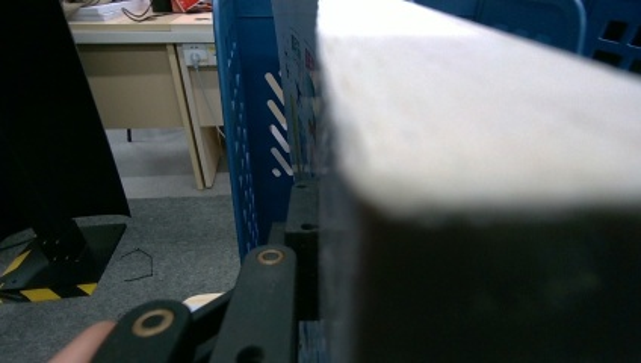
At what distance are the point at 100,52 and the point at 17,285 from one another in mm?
863

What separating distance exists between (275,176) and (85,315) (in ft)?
3.679

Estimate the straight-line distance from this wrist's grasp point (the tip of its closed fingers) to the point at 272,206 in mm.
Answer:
178

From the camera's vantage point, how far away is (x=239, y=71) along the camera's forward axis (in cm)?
20.9

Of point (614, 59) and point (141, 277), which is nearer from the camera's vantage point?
point (614, 59)

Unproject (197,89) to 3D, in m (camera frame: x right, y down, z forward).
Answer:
(-0.506, -0.380, 1.350)

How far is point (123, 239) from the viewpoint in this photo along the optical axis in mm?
1310

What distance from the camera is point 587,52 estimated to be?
0.764ft

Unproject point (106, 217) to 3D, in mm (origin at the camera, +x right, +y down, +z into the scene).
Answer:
(-918, 150, 1402)

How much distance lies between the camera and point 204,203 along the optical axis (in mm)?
1520

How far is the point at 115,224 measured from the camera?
4.448 feet

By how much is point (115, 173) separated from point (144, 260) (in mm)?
342

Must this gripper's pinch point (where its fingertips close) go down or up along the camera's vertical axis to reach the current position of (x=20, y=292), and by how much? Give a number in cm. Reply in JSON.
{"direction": "down", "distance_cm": 35.5}

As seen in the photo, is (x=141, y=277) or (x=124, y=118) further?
(x=124, y=118)

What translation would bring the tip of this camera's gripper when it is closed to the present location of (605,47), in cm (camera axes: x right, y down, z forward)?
(18.3, -9.8, 10.6)

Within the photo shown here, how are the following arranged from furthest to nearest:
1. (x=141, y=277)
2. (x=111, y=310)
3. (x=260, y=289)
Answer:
1. (x=141, y=277)
2. (x=111, y=310)
3. (x=260, y=289)

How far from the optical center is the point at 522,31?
0.610 ft

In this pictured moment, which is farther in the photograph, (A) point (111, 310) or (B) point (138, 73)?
(B) point (138, 73)

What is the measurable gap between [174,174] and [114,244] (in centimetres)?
53.3

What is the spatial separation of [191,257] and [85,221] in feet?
1.725

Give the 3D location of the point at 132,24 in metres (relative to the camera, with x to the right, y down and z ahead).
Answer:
(-0.684, -0.573, 1.185)

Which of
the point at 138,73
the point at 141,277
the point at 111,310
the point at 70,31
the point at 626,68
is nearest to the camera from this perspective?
the point at 626,68

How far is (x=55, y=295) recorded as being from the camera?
42.42 inches

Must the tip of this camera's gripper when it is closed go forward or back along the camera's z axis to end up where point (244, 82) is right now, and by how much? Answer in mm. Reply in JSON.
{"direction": "forward", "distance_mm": 109}

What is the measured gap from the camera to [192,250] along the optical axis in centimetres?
127.6

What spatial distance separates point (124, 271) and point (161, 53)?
32.39 inches

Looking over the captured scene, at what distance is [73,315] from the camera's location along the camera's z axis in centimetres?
102.8
